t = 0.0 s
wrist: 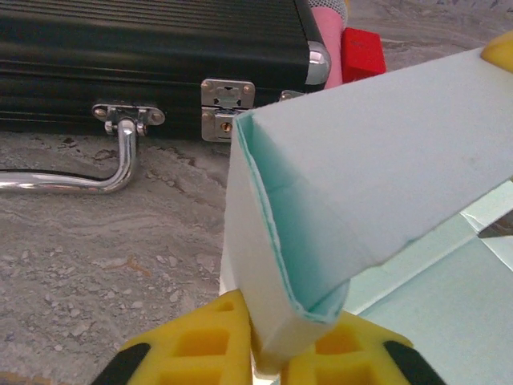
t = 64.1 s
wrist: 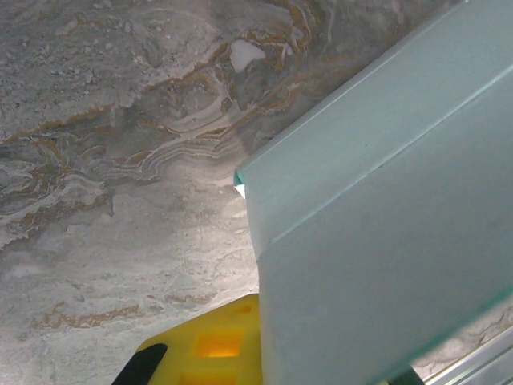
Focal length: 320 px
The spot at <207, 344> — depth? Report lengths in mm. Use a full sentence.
From where the picture was taken, the spot at <207, 344> is about 70 millimetres away.
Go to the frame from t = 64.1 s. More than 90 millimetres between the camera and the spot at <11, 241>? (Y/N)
Y.
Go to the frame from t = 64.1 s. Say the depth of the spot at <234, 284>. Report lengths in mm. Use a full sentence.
The distance between the lens and the spot at <234, 284> is 225 millimetres.
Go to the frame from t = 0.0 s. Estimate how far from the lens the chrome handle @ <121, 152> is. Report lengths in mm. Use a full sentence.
Along the camera's viewing axis, the chrome handle @ <121, 152> is 158 millimetres out.
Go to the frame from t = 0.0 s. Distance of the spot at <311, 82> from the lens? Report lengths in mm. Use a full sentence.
The distance between the camera and the spot at <311, 82> comes out to 159 millimetres.
